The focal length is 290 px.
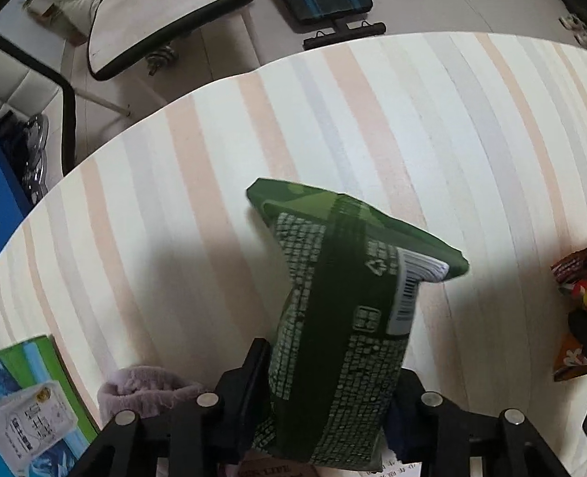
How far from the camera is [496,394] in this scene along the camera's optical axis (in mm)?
95

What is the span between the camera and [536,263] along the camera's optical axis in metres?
0.09

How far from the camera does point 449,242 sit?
9.8 centimetres

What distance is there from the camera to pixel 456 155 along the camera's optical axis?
0.10 meters

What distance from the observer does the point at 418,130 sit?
0.10 m

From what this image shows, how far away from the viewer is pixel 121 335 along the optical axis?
4.39 inches

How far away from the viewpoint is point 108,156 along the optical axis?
4.41 inches

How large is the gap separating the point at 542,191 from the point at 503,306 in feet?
0.19

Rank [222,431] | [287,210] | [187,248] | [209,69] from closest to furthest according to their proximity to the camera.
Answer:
[222,431]
[287,210]
[187,248]
[209,69]

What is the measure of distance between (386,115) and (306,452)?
0.13 metres

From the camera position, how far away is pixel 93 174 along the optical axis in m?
0.11

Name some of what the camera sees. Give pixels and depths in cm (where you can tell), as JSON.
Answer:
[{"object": "striped desk", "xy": [362, 116], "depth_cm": 10.1}, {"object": "blue-green box", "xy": [12, 424]}, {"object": "green bag", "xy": [343, 326], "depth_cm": 7.4}, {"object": "pink cloth", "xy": [147, 396], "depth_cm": 9.1}]

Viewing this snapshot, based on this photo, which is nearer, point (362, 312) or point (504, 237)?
point (362, 312)

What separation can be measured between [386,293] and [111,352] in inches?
5.16

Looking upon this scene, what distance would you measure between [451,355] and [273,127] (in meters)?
0.12

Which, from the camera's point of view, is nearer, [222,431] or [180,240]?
[222,431]

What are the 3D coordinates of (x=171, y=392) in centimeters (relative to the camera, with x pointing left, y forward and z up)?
(5.1, 9.5, -6.0)

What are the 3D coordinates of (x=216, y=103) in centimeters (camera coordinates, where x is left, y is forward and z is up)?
(3.3, 10.7, 5.7)
